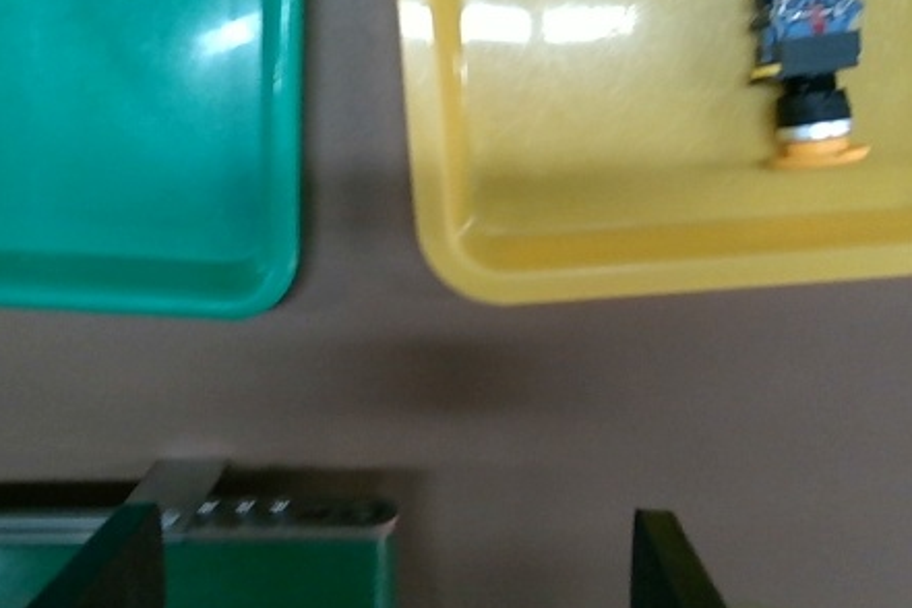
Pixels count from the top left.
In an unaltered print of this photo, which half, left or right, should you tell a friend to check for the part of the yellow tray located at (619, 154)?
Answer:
right
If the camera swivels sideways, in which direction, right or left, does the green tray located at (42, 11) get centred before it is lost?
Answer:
left
